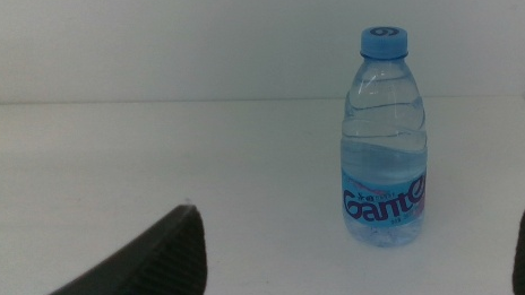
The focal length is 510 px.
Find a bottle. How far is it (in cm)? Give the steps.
Position in the image: (383, 124)
Opposite edges: (383, 27), (383, 245)
Apparent size = 245 - 27 = 218 px
Physical size ≈ 16.3 cm
Distance from the camera = focal length × physical size / apparent size = 510 × 16.3 / 218 = 38.1 cm
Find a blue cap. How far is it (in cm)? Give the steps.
Position in the image: (383, 38)
Opposite edges: (361, 43), (406, 43)
Apparent size = 406 - 361 = 45 px
Physical size ≈ 3.0 cm
Distance from the camera = focal length × physical size / apparent size = 510 × 3.0 / 45 = 34.0 cm
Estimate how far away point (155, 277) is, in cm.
9.0
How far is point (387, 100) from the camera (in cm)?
35.1
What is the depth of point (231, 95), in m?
0.662
